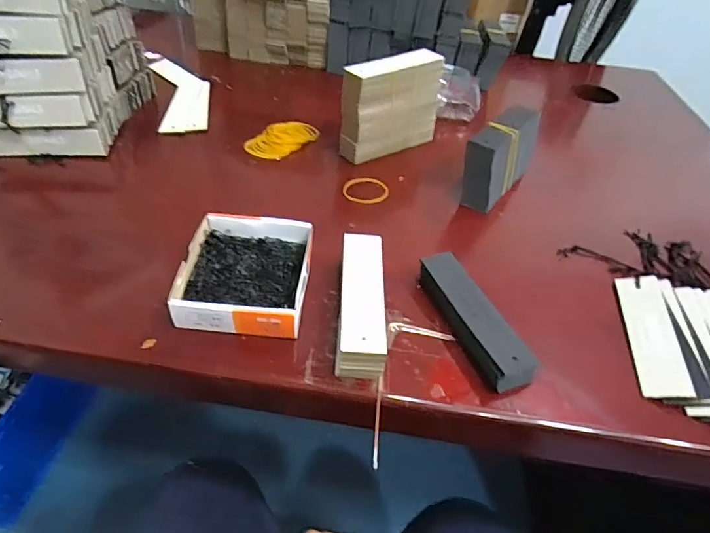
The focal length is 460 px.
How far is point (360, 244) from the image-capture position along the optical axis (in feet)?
1.314

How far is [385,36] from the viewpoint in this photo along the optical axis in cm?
71.9

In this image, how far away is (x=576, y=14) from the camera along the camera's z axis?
114.9cm

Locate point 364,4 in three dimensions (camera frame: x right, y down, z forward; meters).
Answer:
(0.013, -0.392, 0.695)

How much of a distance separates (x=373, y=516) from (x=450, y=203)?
726mm

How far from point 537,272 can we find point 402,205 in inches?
6.85

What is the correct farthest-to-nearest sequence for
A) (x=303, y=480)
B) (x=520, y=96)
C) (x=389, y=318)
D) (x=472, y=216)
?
(x=520, y=96)
(x=303, y=480)
(x=472, y=216)
(x=389, y=318)

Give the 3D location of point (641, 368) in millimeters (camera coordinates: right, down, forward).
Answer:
(224, 80, 374)

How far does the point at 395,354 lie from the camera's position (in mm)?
365

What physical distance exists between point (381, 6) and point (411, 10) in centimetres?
4.6

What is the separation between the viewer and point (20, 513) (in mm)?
927

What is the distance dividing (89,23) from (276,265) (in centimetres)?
36.2

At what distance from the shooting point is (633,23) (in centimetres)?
186.8

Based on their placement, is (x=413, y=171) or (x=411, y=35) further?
(x=411, y=35)

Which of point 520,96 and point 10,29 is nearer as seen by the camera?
point 10,29

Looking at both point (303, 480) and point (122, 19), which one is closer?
point (122, 19)

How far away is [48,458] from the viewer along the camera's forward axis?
97.4cm

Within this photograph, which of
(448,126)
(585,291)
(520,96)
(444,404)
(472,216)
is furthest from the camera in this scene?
(520,96)

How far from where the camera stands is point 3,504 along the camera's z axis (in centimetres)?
89.9

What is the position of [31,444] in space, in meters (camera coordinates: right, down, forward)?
(-0.682, 0.375, 0.943)

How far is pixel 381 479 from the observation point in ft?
3.189

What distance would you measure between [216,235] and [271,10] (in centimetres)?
46.6

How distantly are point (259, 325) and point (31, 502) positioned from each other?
0.967 metres
